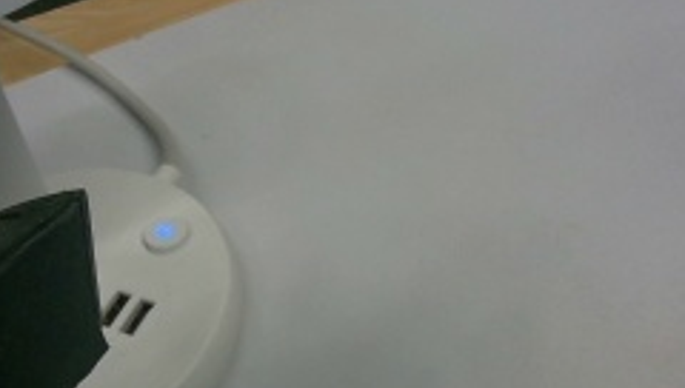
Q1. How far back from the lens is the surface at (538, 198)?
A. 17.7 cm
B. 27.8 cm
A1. B

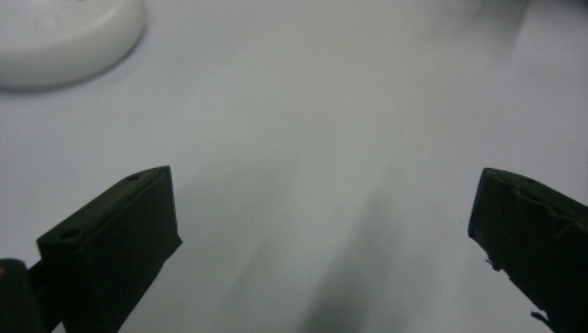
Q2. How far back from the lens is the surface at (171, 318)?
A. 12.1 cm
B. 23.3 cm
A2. A

